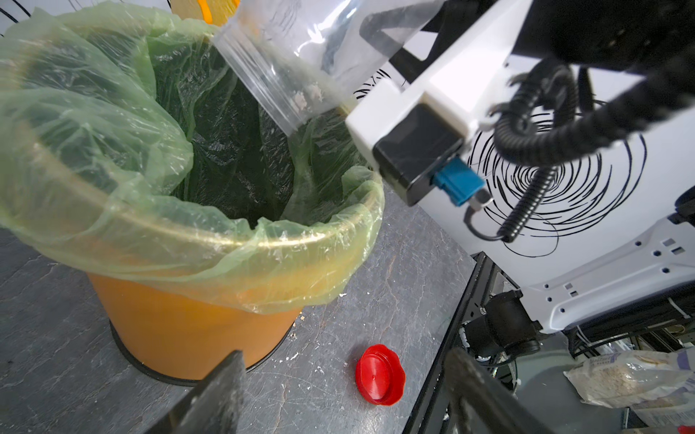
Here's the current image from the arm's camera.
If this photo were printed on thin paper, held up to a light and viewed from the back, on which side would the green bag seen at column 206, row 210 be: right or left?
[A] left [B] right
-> [B]
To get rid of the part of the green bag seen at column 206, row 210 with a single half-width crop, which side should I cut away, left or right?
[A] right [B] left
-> [B]
